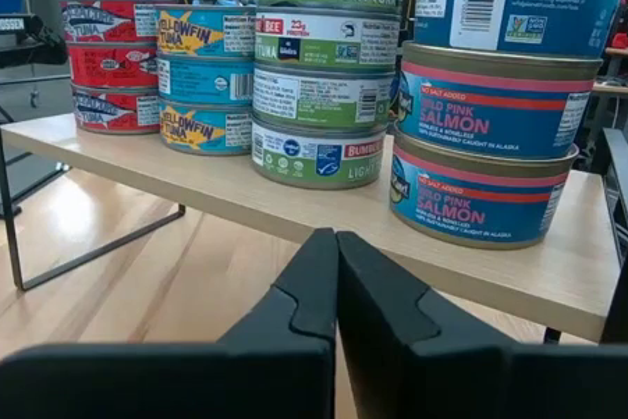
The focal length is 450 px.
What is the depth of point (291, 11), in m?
0.23
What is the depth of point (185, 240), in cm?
49.5
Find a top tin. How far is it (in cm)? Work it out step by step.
Location: (203, 31)
Opposite edges: (205, 56), (206, 6)
Size in the image = sqrt((206 - 205)^2 + (56 - 6)^2) = 50 px
Real size: about 3.0 cm
Depth = focal length * real size / size in the image = 450 * 3.0 / 50 = 27.0 cm
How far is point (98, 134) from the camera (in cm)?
33.4
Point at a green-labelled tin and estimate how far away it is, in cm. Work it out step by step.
Location: (330, 100)
Opposite edges: (254, 94), (388, 101)
Size in the image = sqrt((388 - 254)^2 + (101 - 94)^2) = 134 px
Real size: about 7.7 cm
Depth = focal length * real size / size in the image = 450 * 7.7 / 134 = 25.9 cm
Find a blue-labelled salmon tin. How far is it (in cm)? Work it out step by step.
Location: (489, 103)
Opposite edges: (492, 154), (501, 54)
Size in the image = sqrt((501 - 492)^2 + (154 - 54)^2) = 100 px
Real size: about 4.0 cm
Depth = focal length * real size / size in the image = 450 * 4.0 / 100 = 18.0 cm
